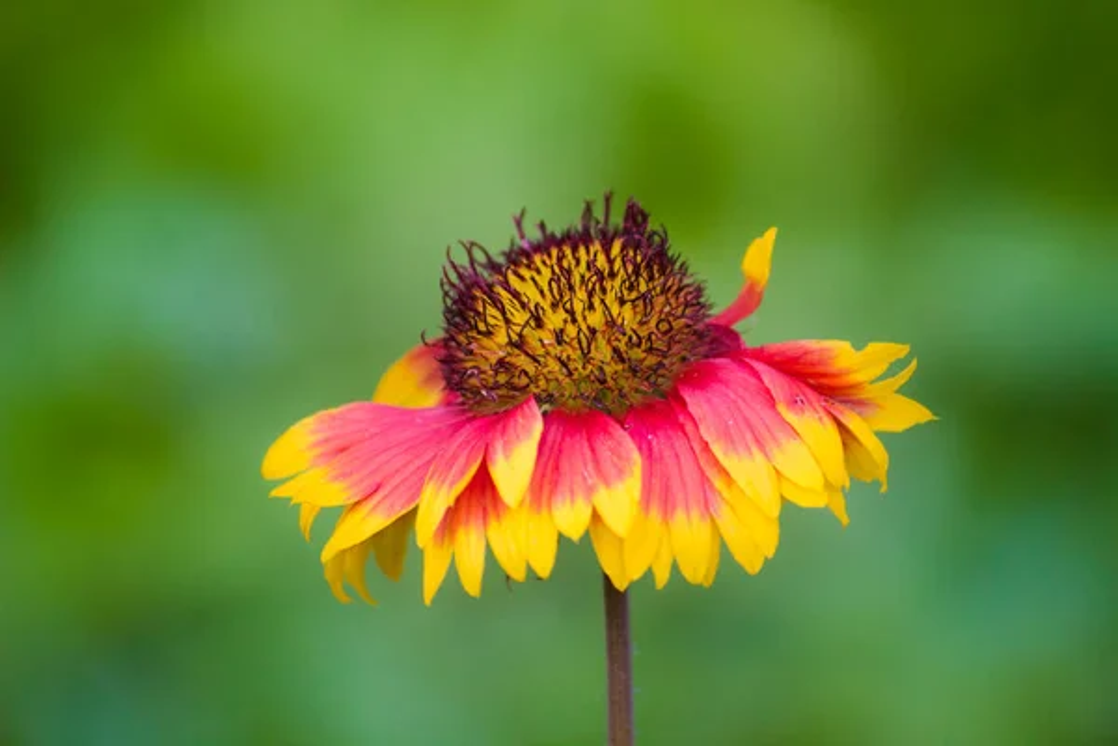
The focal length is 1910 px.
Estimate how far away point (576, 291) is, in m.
0.184
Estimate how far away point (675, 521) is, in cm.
16.5
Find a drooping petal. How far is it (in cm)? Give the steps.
Location: (362, 463)
Endpoints: (276, 495), (463, 420)
Size in pixels = sqrt((463 - 276)**2 + (495 - 420)**2) = 201 px
Real size ~ 1.9 cm
Distance = focal length * real size / size in pixels = 1910 * 1.9 / 201 = 18.1 cm
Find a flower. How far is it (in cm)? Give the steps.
Location: (593, 420)
Endpoints: (263, 465), (912, 370)
Size in pixels = sqrt((912 - 263)**2 + (465 - 370)**2) = 656 px
Real size ~ 6.1 cm
Distance = focal length * real size / size in pixels = 1910 * 6.1 / 656 = 17.8 cm
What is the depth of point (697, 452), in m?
0.170
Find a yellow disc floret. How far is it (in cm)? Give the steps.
Location: (572, 317)
Endpoints: (444, 340), (705, 295)
Size in pixels = sqrt((705 - 444)**2 + (340 - 295)**2) = 265 px
Real size ~ 2.5 cm
Distance = focal length * real size / size in pixels = 1910 * 2.5 / 265 = 18.0 cm
